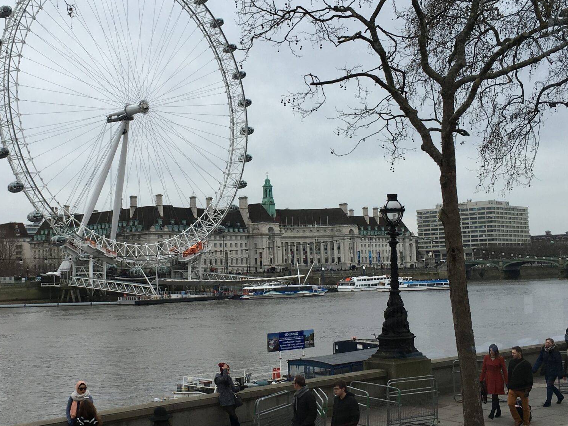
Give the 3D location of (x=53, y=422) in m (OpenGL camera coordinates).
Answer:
(-3.07, -2.79, -9.56)

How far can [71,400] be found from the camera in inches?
372

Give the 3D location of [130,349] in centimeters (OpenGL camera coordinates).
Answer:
(-904, -804, -4268)

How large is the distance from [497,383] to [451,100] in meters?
5.93

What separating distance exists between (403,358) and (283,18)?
712 centimetres

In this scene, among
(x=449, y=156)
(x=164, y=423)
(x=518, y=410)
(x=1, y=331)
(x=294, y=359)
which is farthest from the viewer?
(x=1, y=331)

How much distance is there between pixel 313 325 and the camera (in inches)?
2210

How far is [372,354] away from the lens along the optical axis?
49.9 ft

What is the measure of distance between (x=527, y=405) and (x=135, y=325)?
170ft

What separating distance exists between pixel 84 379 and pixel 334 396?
2205 centimetres

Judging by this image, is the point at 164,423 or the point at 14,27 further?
the point at 14,27

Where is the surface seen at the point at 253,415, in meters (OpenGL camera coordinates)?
(-0.52, -3.36, -12.23)

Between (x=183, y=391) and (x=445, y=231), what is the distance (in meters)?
14.0

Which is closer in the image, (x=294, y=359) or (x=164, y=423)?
(x=164, y=423)

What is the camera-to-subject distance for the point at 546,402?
1488 centimetres

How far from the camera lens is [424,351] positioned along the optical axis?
35.9 m

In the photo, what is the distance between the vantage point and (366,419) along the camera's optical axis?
1221cm

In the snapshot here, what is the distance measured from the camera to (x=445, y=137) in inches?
394

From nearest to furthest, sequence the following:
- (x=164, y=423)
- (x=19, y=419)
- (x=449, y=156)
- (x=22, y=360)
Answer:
(x=164, y=423)
(x=449, y=156)
(x=19, y=419)
(x=22, y=360)

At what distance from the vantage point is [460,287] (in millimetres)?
9723

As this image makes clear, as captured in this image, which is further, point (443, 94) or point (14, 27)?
point (14, 27)

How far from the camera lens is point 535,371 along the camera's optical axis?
705 inches

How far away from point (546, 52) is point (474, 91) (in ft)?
4.44
